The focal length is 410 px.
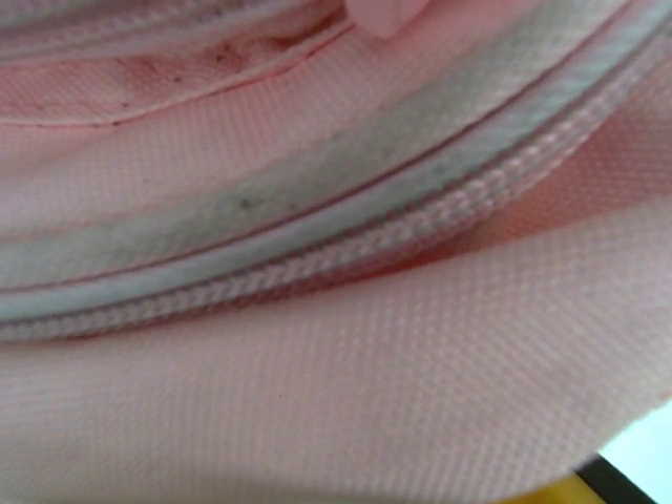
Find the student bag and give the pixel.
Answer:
(347, 357)

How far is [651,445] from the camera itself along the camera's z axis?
0.214m
